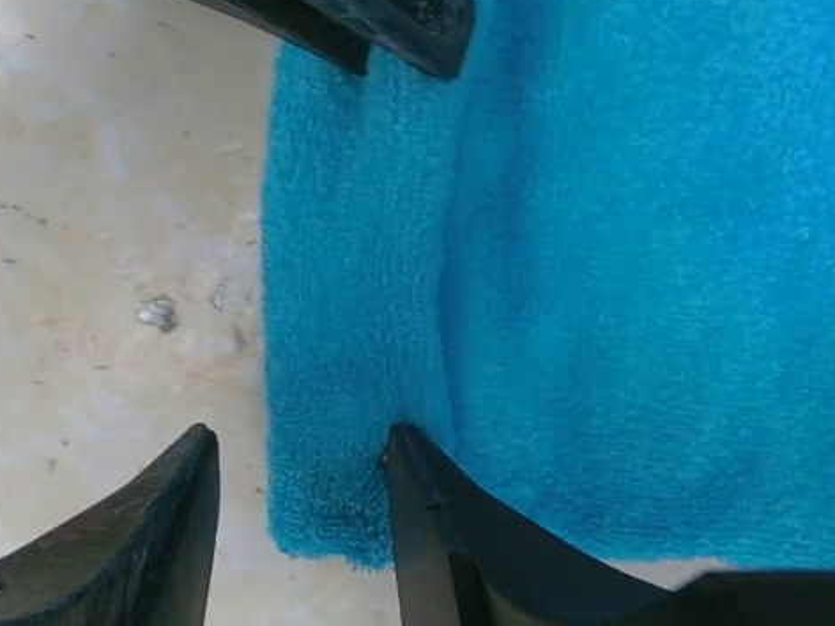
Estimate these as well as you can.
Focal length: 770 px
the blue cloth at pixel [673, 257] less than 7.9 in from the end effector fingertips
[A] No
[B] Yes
B
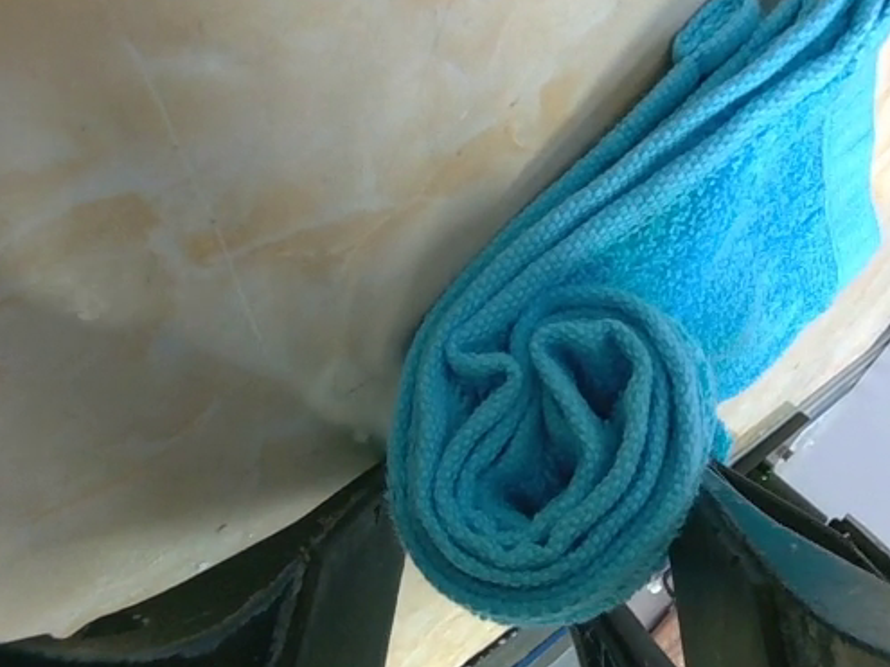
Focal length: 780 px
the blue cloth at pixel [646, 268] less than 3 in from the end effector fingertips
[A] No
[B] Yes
B
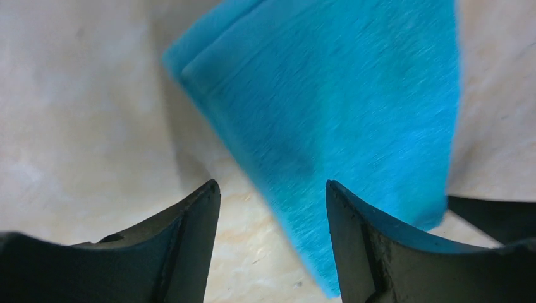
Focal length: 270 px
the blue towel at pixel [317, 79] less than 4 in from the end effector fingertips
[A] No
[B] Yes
B
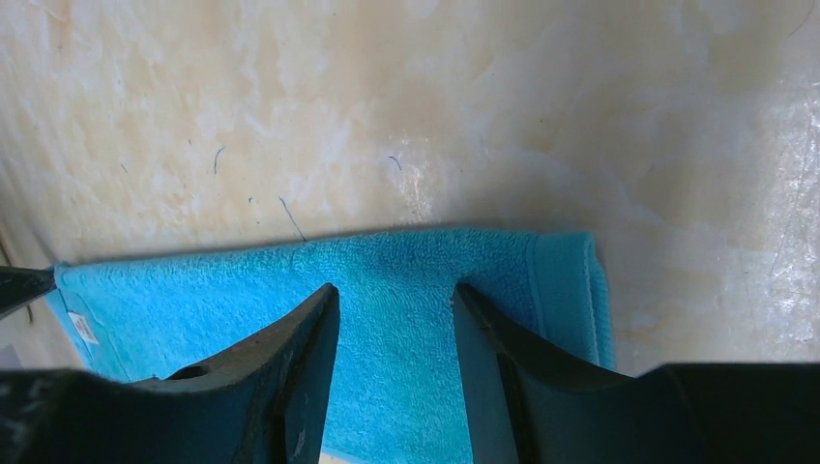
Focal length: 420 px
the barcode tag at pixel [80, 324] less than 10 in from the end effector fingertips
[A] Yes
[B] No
B
